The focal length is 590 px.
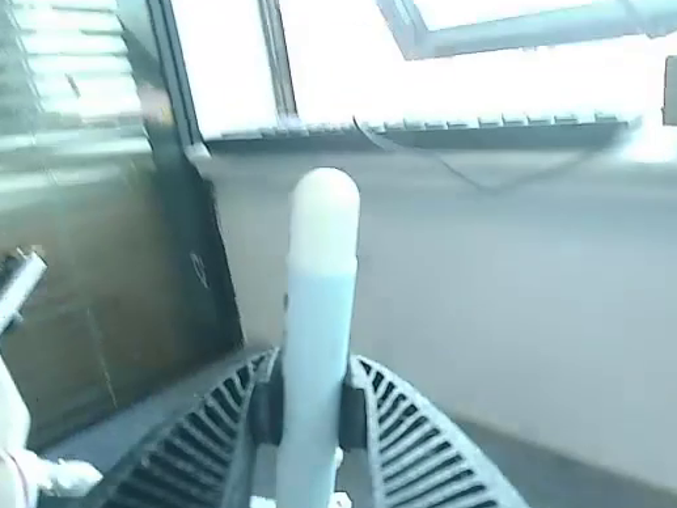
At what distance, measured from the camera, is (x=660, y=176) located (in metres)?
0.40

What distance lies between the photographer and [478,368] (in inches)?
22.92

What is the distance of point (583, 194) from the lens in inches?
17.84

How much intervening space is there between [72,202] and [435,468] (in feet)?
2.20

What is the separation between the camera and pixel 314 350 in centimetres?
12.8

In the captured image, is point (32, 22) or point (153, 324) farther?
point (153, 324)

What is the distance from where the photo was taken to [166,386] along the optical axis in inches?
28.02

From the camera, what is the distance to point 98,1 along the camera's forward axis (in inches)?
26.54

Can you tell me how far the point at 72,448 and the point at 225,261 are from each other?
305 millimetres

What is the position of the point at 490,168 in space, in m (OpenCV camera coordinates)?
(0.127, -0.072, 0.492)

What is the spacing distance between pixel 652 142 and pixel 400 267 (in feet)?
0.92

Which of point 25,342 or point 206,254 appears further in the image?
point 206,254

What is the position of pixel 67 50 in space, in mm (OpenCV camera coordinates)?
(-300, -226, 662)

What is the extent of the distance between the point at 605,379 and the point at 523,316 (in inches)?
3.29

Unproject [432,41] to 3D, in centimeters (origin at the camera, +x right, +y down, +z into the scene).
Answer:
(11.9, -26.9, 74.7)

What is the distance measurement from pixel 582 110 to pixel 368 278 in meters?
0.30

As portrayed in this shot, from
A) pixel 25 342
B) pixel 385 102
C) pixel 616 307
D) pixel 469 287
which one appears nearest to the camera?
pixel 616 307

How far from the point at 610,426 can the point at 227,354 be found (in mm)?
474

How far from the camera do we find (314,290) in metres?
0.13

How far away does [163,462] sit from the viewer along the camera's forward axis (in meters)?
0.10

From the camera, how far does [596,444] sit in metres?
0.51

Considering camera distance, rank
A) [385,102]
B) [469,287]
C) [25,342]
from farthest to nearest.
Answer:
[385,102], [25,342], [469,287]
